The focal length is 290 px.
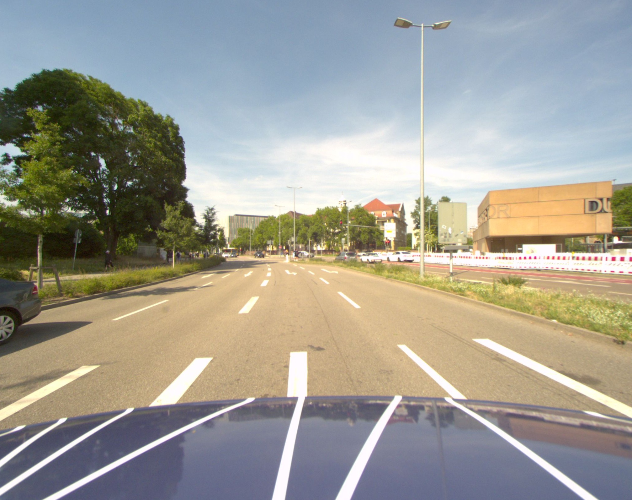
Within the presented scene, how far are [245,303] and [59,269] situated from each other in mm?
17771

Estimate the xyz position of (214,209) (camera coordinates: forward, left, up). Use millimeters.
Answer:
(31938, 11691, 4525)

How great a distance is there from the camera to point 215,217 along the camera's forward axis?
32.0m

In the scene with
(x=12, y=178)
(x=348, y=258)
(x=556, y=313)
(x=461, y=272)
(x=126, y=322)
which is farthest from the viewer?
(x=348, y=258)

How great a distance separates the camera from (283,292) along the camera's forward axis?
11.7m

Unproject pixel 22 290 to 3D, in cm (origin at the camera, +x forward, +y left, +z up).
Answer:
(532, 582, -80)

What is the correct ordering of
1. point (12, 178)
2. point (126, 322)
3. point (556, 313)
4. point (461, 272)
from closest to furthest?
point (556, 313), point (126, 322), point (12, 178), point (461, 272)

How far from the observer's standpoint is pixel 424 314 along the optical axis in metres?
7.23

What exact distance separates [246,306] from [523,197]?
103 ft

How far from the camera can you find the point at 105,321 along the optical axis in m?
7.08

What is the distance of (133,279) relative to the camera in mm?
13719

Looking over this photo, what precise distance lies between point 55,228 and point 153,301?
3840 millimetres

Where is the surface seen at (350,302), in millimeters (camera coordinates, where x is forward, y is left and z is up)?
(8964, -1047, -1663)

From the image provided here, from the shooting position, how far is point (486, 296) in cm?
835

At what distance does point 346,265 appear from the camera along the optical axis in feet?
86.2

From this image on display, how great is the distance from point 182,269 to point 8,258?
17.4 meters

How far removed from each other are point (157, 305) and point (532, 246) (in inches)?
1337

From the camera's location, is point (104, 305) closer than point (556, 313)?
No

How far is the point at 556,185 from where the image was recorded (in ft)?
93.5

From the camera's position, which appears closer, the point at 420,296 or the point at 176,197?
the point at 420,296

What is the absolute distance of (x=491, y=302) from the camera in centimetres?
796

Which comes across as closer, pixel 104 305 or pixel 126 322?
pixel 126 322

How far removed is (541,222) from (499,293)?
25.6 metres
